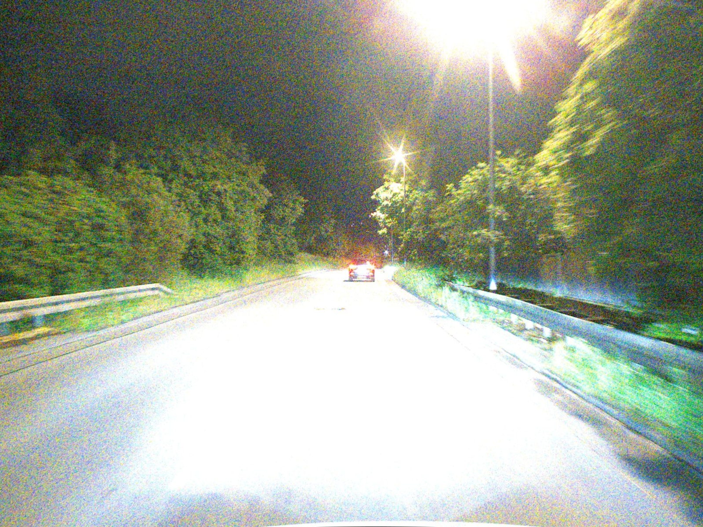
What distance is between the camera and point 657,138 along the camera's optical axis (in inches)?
256

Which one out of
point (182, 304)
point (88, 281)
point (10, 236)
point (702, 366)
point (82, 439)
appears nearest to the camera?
point (82, 439)

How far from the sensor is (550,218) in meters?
16.8

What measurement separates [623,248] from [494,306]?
9.27 meters

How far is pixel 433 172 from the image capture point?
5322 cm

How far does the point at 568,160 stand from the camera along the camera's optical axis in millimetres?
7681

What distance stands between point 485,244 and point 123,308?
31.0 feet

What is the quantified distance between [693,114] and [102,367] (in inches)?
307

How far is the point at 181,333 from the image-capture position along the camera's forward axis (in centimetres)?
1410

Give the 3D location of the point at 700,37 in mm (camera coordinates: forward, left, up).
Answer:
(5745, -2873, 1775)

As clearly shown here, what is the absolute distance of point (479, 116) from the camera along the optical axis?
105 ft

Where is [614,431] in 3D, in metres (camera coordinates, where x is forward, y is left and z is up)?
(6.21, -2.32, -1.42)

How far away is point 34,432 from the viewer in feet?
20.4

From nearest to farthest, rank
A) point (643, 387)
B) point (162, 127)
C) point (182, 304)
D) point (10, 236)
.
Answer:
point (643, 387)
point (10, 236)
point (182, 304)
point (162, 127)

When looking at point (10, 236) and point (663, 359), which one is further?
point (10, 236)

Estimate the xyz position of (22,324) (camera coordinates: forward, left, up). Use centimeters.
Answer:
(1294, 590, -105)

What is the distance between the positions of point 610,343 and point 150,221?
17.2 metres

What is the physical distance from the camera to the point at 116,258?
52.4 feet

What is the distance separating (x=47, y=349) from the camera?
11.4 metres

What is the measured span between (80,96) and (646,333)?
67859mm

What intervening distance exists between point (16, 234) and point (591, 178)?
30.6ft

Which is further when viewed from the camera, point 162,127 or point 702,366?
point 162,127

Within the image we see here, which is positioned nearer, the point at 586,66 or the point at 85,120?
the point at 586,66
